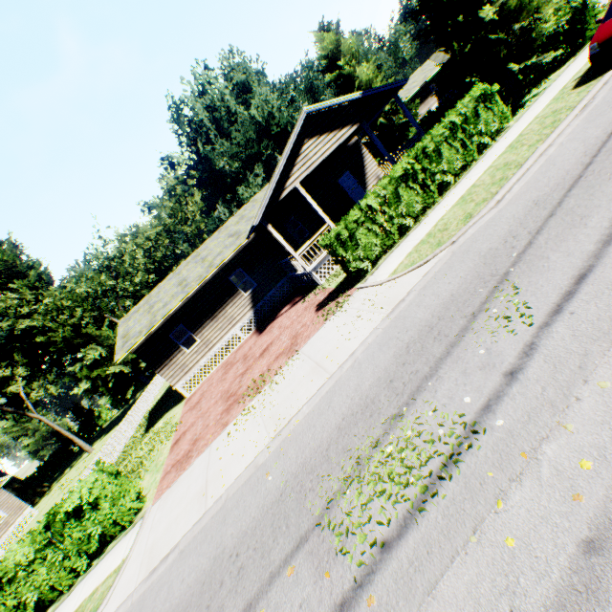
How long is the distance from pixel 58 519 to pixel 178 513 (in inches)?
163

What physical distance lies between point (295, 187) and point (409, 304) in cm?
1027

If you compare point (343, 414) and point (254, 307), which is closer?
point (343, 414)

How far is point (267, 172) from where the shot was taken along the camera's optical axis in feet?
163

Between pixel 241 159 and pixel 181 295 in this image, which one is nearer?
pixel 181 295

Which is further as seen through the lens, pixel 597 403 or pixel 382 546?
pixel 382 546

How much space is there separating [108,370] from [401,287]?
128 feet

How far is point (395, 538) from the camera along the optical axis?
11.6 ft

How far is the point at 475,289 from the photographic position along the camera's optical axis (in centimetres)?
598

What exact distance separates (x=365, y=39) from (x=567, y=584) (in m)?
102

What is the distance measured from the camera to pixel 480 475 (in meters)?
3.38

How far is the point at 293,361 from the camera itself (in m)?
10.3

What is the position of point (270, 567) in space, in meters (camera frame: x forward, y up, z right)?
(4.51, -3.86, -0.53)

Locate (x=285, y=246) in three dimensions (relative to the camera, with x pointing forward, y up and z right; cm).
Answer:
(1524, 298, -102)

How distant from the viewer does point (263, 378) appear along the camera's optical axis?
11.4m

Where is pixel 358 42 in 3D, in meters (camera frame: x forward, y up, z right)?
(70.56, 60.75, 12.02)

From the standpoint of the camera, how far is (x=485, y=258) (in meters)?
6.55

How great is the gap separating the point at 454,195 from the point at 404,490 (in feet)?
33.6

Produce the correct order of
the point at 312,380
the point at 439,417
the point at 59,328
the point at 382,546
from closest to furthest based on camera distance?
the point at 382,546, the point at 439,417, the point at 312,380, the point at 59,328

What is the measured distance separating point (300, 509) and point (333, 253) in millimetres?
8736

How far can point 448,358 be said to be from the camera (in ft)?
16.8

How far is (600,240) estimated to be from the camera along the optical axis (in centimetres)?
465

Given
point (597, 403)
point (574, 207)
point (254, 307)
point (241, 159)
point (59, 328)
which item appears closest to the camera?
point (597, 403)
